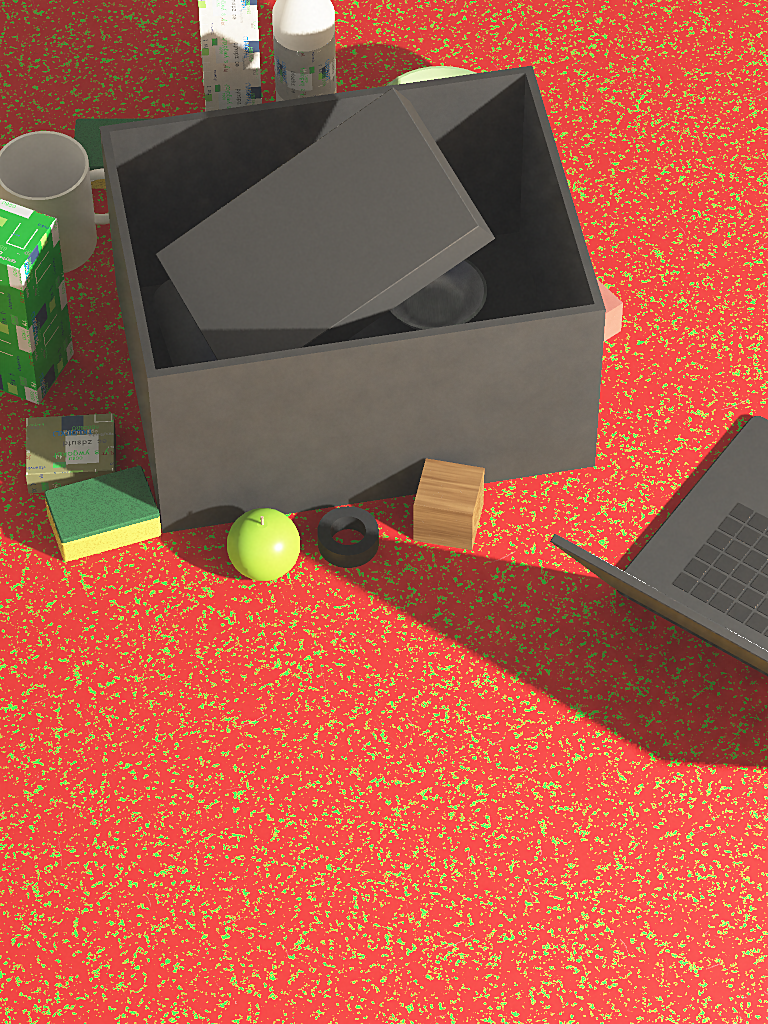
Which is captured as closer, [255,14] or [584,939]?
[584,939]

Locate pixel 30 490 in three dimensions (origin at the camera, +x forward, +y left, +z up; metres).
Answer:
(3.097, 0.322, 0.020)

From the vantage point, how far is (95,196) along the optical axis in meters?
3.322

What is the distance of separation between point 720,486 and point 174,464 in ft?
1.633

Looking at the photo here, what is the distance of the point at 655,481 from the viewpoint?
310.5 centimetres

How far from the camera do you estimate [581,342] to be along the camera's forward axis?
2.970 m

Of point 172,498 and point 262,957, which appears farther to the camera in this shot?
point 172,498

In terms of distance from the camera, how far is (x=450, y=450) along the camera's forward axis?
3.056m

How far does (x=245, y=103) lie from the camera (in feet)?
10.562

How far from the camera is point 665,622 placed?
9.874 ft

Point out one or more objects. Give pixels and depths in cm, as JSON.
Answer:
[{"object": "sponge", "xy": [102, 513], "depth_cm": 304.4}]

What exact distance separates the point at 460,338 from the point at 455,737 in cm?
34.4

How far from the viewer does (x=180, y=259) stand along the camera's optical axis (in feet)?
9.894

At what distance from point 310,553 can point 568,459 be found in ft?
0.828

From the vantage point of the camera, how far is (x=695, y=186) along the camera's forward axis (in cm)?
332.5

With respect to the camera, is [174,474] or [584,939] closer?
[584,939]

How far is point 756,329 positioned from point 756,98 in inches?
11.90

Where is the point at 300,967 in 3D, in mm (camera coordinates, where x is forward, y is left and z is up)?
(2802, 69, -375)
